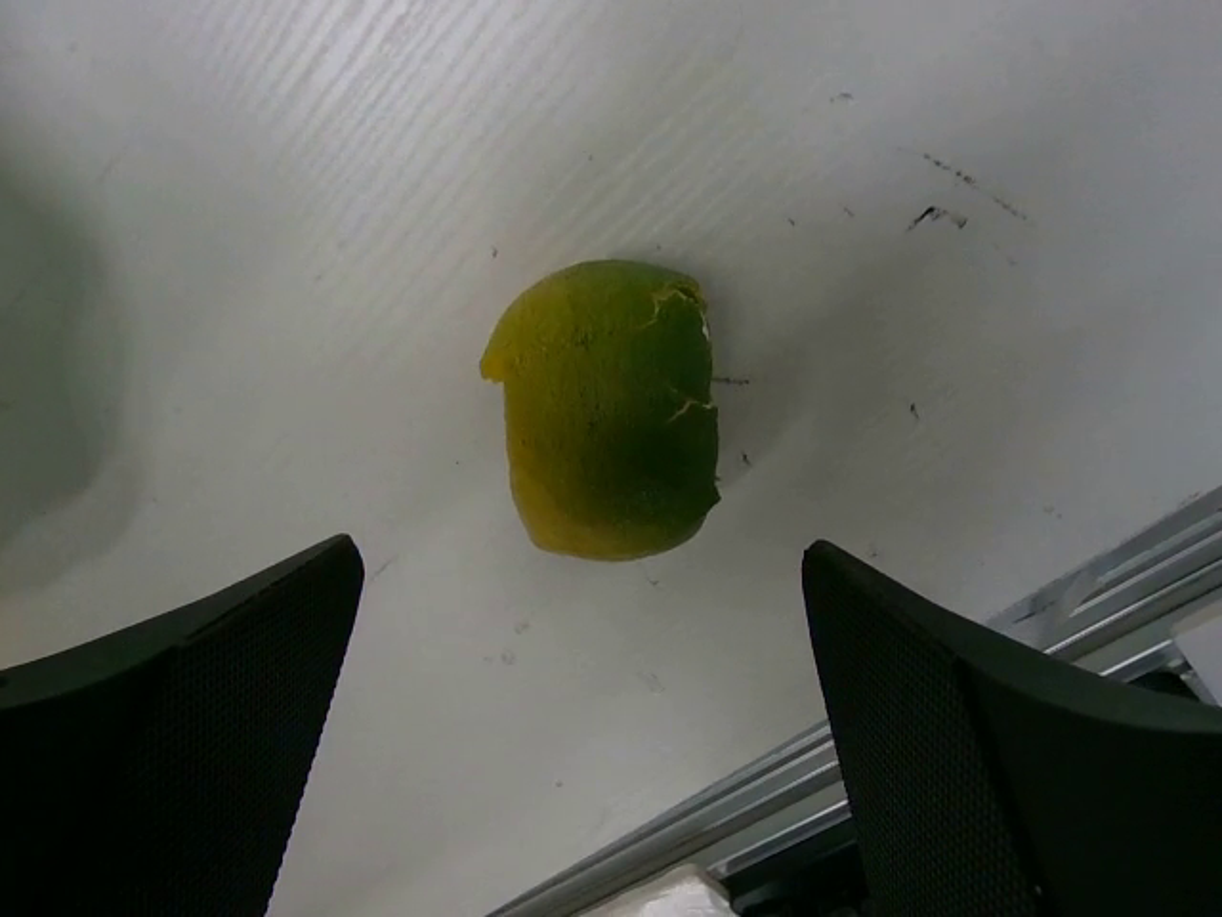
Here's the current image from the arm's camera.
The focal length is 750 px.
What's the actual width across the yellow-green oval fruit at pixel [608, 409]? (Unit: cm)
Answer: 4.7
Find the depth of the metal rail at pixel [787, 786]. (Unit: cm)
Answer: 30.2
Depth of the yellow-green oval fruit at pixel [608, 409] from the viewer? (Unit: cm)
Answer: 15.7
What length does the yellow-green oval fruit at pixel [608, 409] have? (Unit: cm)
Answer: 7.0
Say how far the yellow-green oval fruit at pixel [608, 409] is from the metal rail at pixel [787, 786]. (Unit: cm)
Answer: 21.4
